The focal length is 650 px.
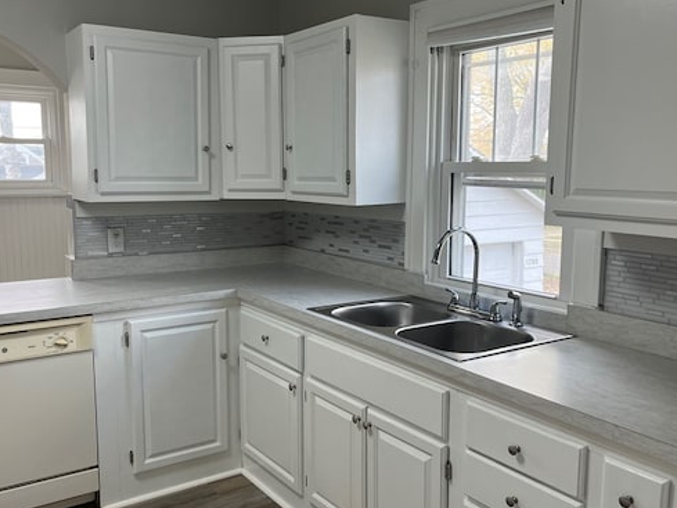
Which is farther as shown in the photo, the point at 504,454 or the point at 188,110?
the point at 188,110

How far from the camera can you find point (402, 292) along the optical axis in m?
2.91

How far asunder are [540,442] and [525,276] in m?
0.97

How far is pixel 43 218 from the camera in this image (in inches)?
185

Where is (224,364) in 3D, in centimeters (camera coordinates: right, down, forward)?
(-52, 50, 294)

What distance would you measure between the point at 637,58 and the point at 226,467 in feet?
7.88

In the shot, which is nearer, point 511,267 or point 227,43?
point 511,267

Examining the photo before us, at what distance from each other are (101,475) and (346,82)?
1.94 metres

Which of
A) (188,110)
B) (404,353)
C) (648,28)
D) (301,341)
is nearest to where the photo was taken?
(648,28)

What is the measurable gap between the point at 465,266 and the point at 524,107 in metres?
0.68

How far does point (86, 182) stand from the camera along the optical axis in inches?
113

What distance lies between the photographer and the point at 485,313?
242cm

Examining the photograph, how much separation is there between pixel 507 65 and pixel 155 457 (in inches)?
85.6

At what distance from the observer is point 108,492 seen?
2.73 metres

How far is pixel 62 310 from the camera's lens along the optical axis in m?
2.51

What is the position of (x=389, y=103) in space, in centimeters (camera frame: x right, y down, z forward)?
(21, -63, 275)

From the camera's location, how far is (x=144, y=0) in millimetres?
3186

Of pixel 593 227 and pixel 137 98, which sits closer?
pixel 593 227

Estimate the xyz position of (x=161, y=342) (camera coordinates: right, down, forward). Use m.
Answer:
(-0.76, 0.38, 2.76)

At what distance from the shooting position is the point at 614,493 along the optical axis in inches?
58.6

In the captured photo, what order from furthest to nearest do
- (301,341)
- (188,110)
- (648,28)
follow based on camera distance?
1. (188,110)
2. (301,341)
3. (648,28)

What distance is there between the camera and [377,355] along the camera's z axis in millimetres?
2160

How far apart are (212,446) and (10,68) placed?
320cm
